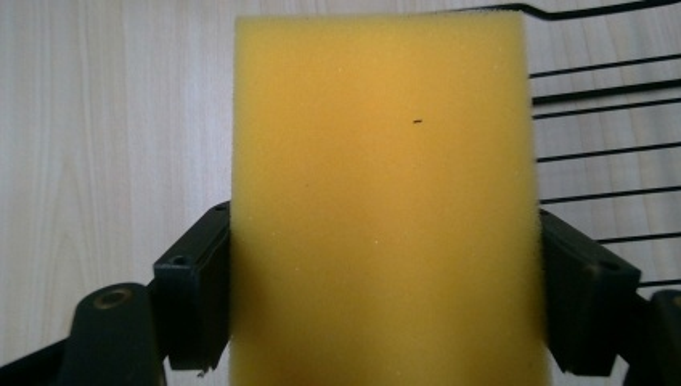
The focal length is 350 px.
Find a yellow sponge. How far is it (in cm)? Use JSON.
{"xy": [386, 267], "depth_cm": 6.7}
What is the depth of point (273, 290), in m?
0.07
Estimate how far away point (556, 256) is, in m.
0.07
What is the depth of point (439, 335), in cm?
6.6
